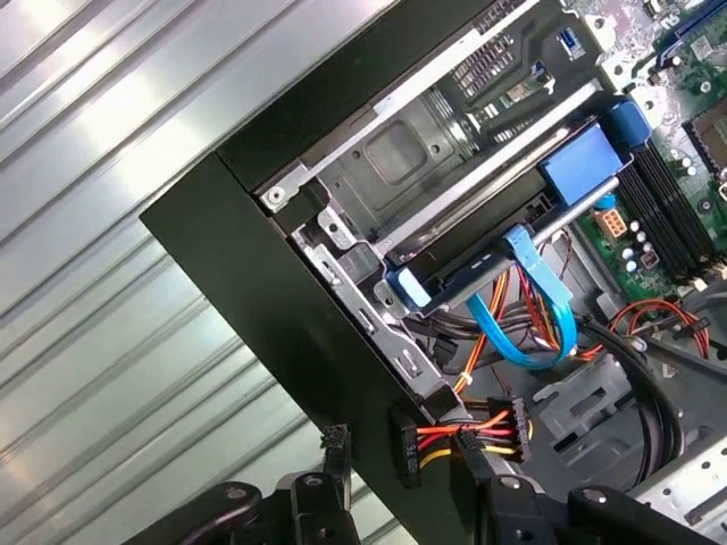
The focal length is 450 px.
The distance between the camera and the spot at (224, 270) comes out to 16.0 cm.
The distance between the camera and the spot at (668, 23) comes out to 30.4 cm.
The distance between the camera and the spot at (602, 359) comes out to 29.6 cm.
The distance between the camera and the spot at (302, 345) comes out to 16.6 cm.
